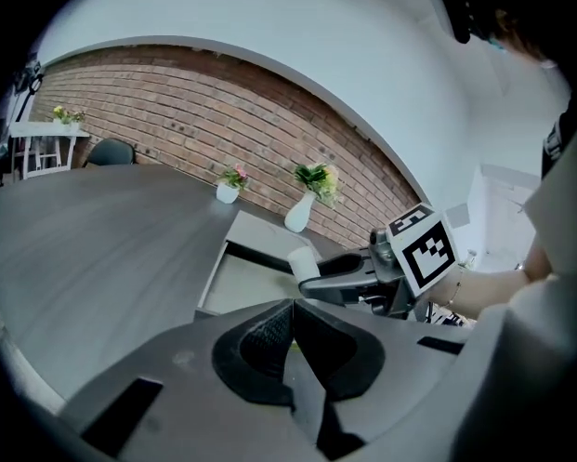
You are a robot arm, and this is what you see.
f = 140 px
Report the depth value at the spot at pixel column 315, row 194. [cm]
The camera is 60.1 cm from the spot at pixel column 315, row 194.
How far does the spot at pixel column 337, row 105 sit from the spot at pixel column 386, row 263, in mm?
My estimate is 794 mm.
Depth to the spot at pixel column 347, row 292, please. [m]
That's 0.147 m.
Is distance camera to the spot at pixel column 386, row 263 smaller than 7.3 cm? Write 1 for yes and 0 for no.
0
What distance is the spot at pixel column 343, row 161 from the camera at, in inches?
About 29.1 in.
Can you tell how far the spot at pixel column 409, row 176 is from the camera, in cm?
74.3 cm.
